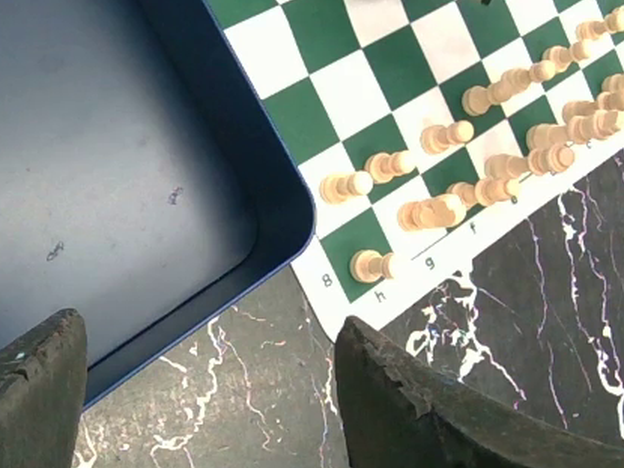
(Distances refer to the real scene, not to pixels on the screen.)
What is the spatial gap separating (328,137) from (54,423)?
245 mm

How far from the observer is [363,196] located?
0.345m

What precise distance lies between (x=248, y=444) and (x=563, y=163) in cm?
21.2

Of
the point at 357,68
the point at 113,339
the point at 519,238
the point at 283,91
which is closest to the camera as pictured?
the point at 113,339

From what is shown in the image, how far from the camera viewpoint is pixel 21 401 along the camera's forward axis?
0.307 feet

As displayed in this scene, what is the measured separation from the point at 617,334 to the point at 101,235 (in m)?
0.333

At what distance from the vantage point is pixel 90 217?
10.66 inches

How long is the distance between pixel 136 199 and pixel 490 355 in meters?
0.222

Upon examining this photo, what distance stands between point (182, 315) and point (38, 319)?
60mm

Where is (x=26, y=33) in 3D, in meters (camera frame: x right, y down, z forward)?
(-0.120, -0.085, 0.262)

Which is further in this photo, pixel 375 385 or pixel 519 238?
pixel 519 238

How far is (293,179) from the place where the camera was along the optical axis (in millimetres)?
266

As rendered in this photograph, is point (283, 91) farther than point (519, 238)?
No

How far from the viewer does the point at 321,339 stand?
1.074 feet

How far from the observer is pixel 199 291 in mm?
295

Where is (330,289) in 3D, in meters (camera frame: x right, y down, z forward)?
(0.008, 0.028, 0.331)

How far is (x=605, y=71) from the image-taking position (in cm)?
44.7

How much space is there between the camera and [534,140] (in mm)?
404

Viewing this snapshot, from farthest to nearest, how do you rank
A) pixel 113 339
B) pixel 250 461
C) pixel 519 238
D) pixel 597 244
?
pixel 597 244, pixel 519 238, pixel 250 461, pixel 113 339

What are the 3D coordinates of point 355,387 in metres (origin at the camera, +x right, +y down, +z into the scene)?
(0.008, 0.030, 0.128)

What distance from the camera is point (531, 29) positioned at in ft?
1.363

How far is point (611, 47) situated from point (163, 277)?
337 millimetres
